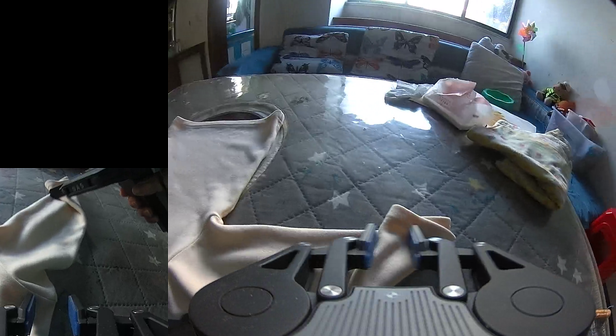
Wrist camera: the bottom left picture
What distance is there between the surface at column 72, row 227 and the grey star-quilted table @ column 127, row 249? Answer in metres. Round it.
0.09 metres
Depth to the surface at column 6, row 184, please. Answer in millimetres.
334 millimetres
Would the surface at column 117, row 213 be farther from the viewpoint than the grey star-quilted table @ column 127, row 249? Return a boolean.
true
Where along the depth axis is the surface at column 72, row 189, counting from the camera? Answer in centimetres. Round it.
25 centimetres
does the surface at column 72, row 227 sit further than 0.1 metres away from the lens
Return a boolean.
true
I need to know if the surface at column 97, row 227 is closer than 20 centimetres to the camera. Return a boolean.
false
